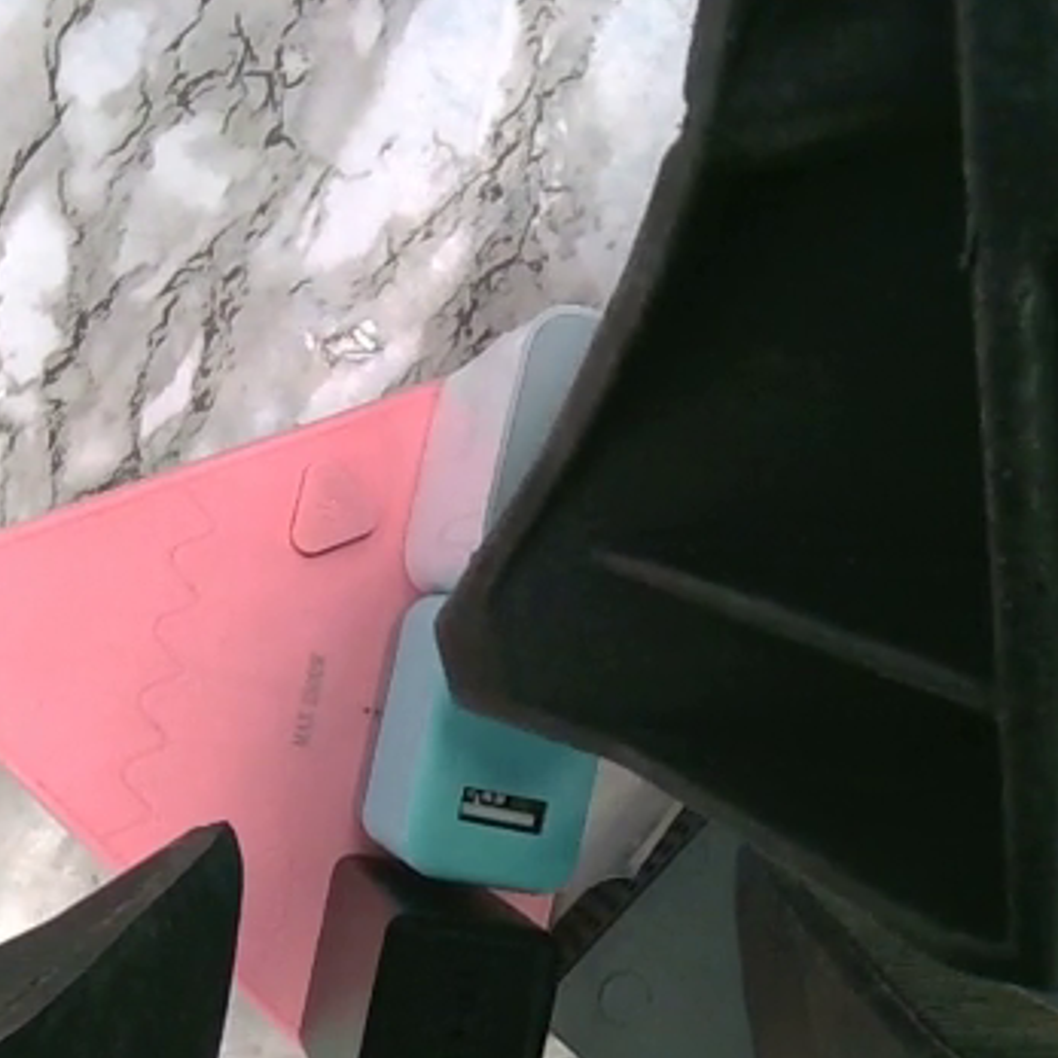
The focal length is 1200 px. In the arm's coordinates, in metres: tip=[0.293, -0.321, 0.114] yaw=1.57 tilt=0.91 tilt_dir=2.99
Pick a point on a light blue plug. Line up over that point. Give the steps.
Light blue plug: at (480, 800)
Spot straight below the gripper: (469, 845)
Offset right in the image ≈ 0.001 m
Offset up in the image ≈ 0.006 m
Image right, in the arm's axes = (cos(yaw), sin(yaw)) = (cos(1.57), sin(1.57)) = (0.001, 1.000)
Image up, in the arm's axes = (-sin(yaw), cos(yaw)) = (-1.000, 0.001)
Move = offset right · image right + offset up · image up = 0.001 · (0.001, 1.000) + 0.006 · (-1.000, 0.001) = (-0.006, 0.001) m
Goal = tip + move = (0.293, -0.321) + (-0.006, 0.001) = (0.287, -0.320) m
Length of the move = √((-0.006)² + 0.001²) = 0.006 m
Lined up to begin with (within 0.02 m)? 0.006 < 0.02, so yes
